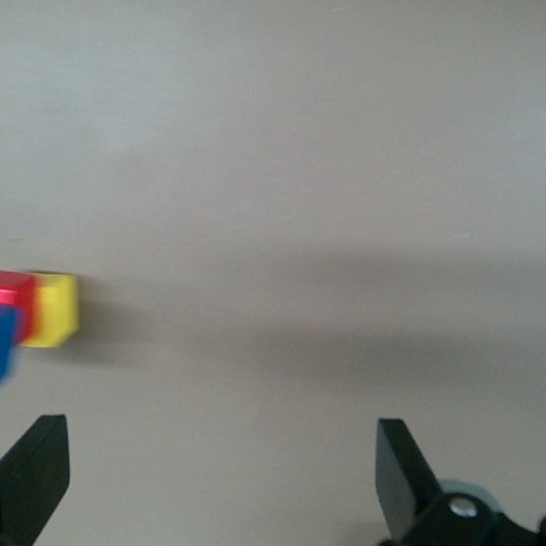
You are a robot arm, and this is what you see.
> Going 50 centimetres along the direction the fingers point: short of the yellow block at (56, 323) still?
no
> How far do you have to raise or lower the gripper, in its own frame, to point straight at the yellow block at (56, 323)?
It's 32 millimetres down.
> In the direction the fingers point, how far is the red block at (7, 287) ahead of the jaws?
192 millimetres forward.
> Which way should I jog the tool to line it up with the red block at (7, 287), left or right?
Left, judging by the image.
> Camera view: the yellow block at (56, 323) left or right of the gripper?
I'm going with left.
